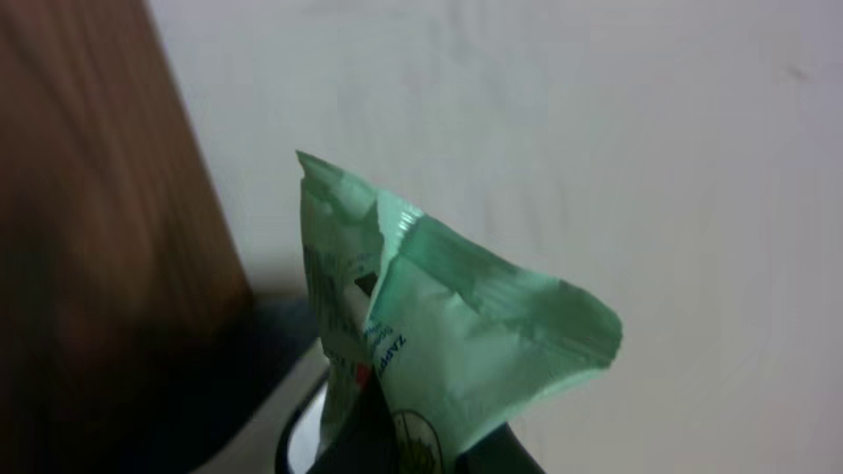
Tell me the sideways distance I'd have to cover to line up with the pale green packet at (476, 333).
right: 1.1 cm
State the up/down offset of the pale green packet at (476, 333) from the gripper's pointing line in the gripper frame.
up: 2.3 cm
